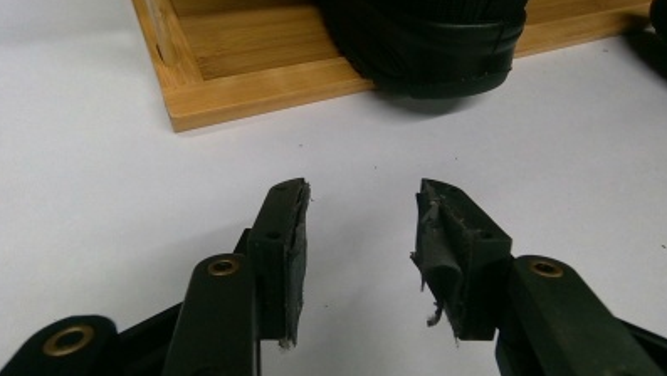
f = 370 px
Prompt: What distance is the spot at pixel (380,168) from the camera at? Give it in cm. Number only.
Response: 18

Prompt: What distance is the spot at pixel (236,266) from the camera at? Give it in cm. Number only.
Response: 7

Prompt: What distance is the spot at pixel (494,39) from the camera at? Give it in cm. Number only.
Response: 17

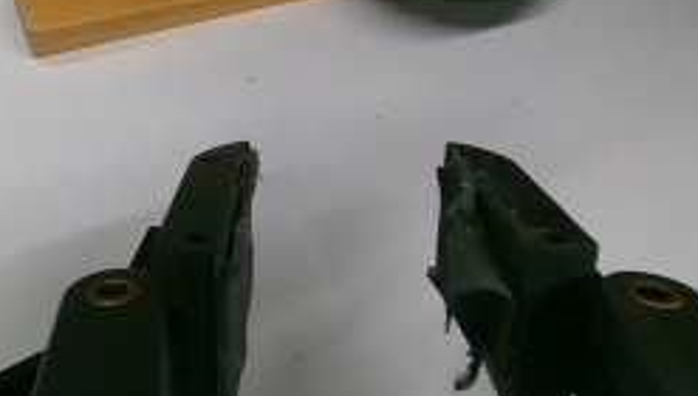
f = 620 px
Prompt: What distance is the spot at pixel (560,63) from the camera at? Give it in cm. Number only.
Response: 21

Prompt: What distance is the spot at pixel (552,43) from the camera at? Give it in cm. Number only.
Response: 21

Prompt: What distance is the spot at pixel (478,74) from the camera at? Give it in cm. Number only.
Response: 19

